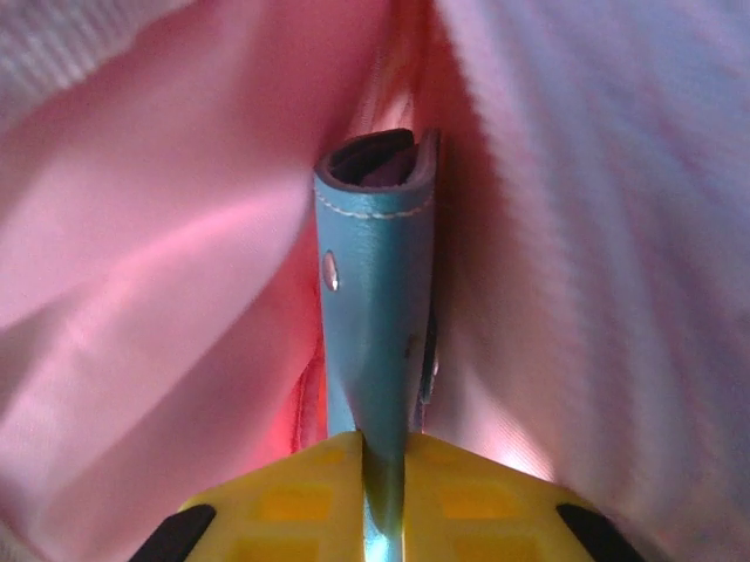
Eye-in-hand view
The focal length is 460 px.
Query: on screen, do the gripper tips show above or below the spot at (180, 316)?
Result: Below
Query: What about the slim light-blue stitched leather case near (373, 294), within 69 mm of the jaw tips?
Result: Yes
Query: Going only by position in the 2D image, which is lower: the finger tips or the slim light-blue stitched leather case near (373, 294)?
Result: The finger tips
